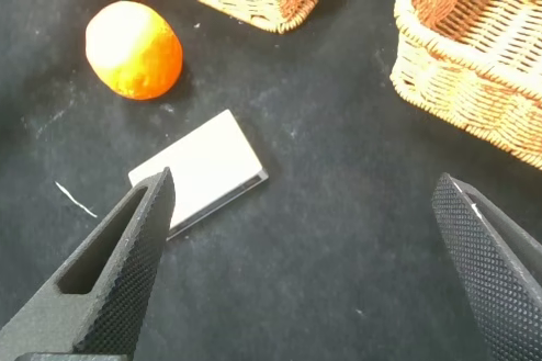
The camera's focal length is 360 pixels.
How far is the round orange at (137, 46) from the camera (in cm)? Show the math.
True size ≈ 6.9 cm
Opposite edges: (103, 81), (163, 20)
Size in the image = √((163 − 103)² + (81 − 20)²) = 86 px
Depth = focal length × true size / size in the image = 360 × 6.9 / 86 = 28.9 cm
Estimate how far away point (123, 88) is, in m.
0.290
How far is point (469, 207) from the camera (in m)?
0.097
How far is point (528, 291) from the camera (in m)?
0.073
